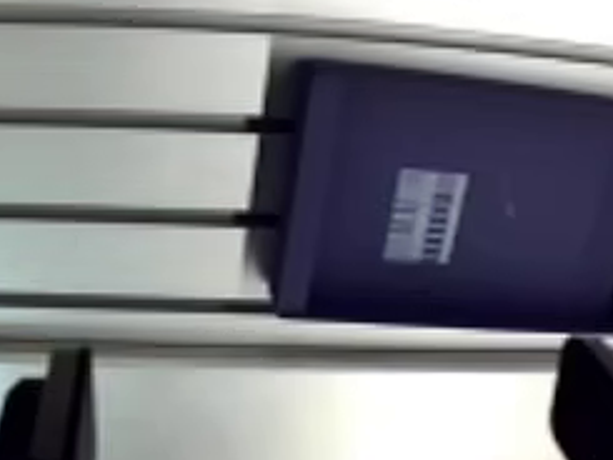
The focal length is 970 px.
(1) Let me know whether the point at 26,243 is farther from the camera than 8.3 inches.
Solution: Yes
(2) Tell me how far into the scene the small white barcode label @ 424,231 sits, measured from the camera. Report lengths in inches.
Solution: 19.4
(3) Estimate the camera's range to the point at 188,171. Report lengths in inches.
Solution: 18.3
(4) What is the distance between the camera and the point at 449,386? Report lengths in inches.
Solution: 21.1
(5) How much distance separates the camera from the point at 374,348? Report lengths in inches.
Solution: 20.7
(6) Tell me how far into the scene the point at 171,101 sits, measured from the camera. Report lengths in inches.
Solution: 17.7
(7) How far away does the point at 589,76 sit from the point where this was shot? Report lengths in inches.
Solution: 18.9
